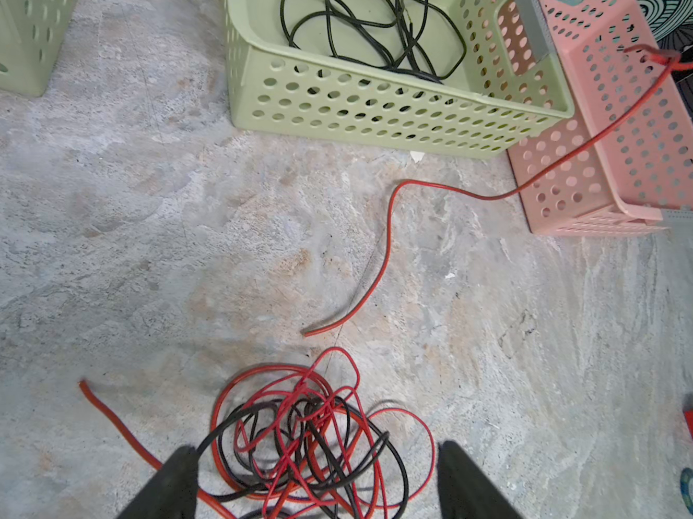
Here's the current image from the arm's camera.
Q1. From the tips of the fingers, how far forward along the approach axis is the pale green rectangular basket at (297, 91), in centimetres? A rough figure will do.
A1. 19 centimetres

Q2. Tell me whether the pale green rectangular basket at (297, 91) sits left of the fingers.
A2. yes

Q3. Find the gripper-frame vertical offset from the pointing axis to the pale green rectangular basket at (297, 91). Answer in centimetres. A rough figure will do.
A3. up 7 centimetres

